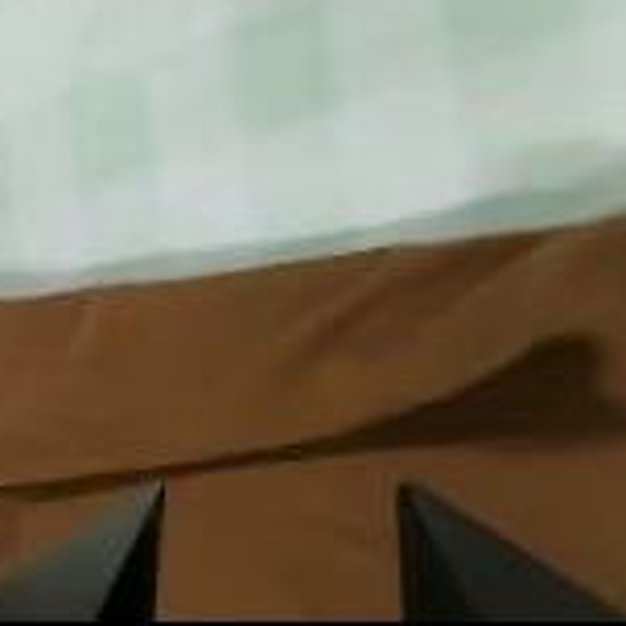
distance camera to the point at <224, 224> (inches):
13
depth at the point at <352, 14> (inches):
12
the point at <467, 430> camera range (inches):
12
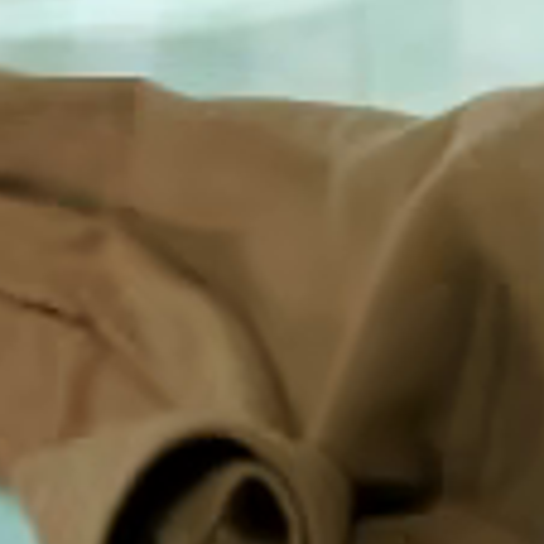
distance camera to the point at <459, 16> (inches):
15
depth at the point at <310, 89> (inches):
16
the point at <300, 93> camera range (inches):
16
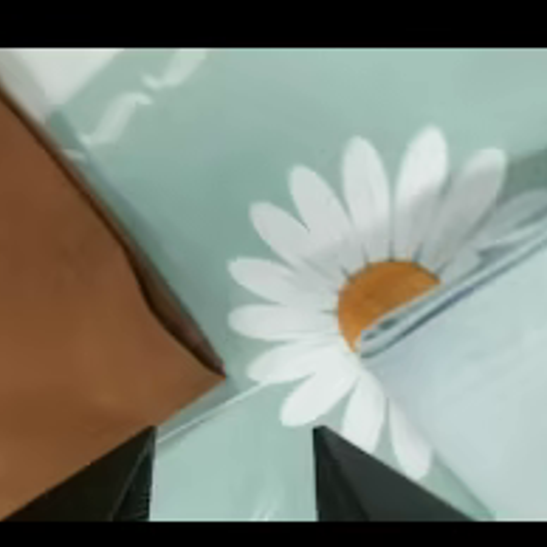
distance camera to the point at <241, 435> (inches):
10
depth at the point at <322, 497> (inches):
7
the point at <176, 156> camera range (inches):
9
